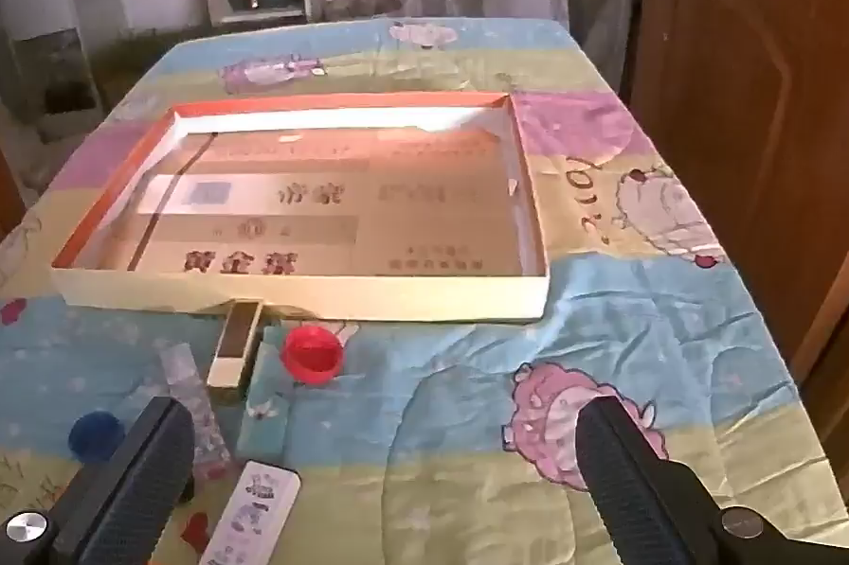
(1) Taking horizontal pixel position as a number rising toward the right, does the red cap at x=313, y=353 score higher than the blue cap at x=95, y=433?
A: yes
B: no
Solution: A
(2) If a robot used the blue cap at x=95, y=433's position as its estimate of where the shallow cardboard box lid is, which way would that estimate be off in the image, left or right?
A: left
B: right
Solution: A
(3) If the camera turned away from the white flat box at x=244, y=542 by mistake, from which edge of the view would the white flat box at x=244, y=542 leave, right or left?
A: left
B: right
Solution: A
